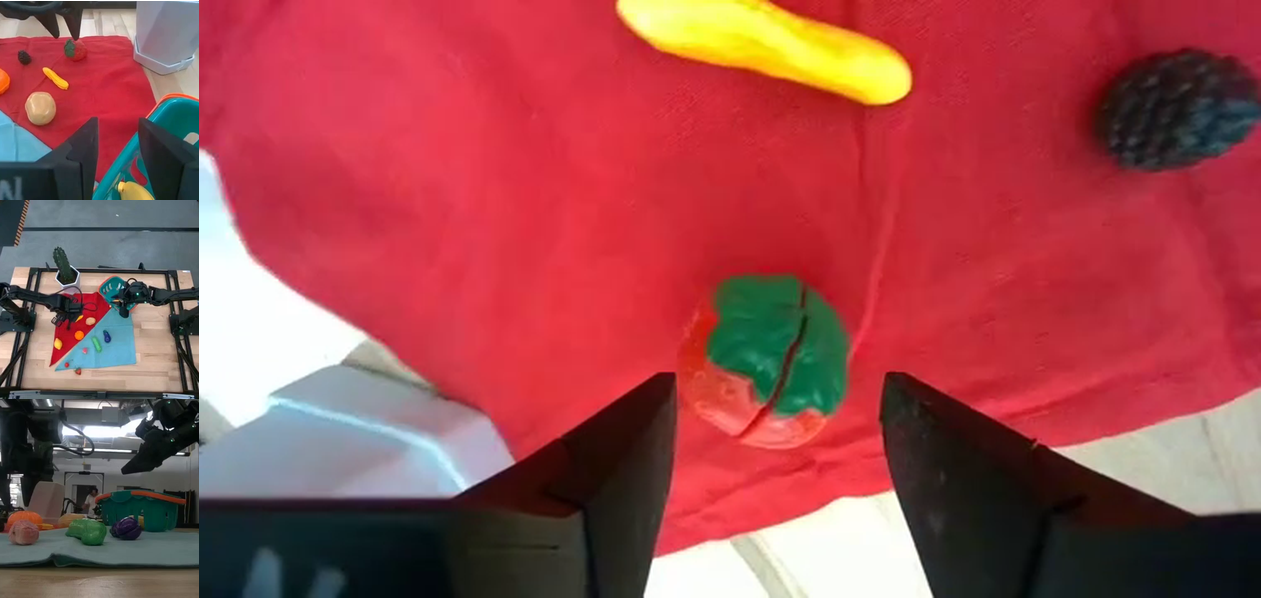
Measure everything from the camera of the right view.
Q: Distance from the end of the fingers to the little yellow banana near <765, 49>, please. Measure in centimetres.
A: 7.4
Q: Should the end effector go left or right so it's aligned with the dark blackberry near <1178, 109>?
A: right
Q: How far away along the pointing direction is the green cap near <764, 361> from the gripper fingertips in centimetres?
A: 0.9
